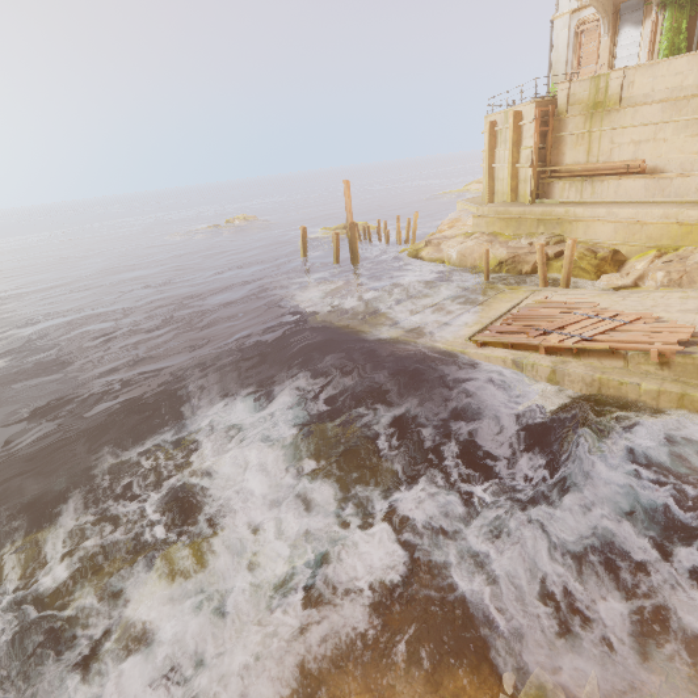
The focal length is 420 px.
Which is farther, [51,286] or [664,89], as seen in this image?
[51,286]

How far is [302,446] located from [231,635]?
193 inches

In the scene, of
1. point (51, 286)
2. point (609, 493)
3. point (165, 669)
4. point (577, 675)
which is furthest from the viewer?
point (51, 286)

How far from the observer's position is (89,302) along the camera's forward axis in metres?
28.5

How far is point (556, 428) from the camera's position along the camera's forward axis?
36.2 ft

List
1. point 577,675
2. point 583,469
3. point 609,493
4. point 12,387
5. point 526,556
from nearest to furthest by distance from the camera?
1. point 577,675
2. point 526,556
3. point 609,493
4. point 583,469
5. point 12,387

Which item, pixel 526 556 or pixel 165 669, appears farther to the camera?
pixel 526 556

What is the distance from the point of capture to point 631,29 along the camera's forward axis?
70.6 feet

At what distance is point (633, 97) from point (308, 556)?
2260cm

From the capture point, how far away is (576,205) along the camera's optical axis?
20.8 metres

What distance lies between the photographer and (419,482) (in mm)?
9432

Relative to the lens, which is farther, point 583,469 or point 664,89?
point 664,89

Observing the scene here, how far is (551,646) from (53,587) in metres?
8.13

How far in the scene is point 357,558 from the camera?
7.55m

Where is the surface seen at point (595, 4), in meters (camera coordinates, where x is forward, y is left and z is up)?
(21.38, -12.64, 17.82)

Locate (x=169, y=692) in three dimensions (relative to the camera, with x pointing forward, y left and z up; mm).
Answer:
(6073, 2541, -4808)

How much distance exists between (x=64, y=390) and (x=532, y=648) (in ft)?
56.1

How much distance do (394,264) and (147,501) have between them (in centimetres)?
2192

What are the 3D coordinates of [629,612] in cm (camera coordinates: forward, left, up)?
(643, -395, -371)

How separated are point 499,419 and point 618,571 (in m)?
4.65

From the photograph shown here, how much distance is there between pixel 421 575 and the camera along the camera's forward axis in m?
7.19

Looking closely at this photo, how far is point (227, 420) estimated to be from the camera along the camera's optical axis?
12680 mm

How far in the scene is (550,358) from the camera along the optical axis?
39.3 feet
